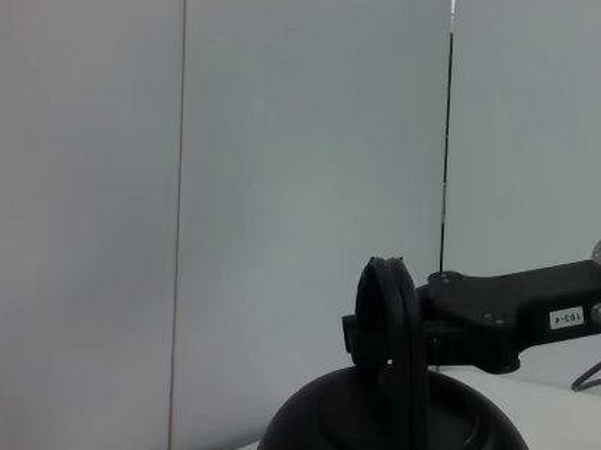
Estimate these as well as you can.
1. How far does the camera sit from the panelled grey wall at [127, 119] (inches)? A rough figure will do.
~23in
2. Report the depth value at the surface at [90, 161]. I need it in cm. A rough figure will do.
~57cm
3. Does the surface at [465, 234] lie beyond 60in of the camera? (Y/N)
N
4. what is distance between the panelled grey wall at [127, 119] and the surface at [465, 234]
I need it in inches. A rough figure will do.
~19in
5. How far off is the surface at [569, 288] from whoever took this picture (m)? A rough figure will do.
~0.45m
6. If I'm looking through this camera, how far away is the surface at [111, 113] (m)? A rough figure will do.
~0.58m
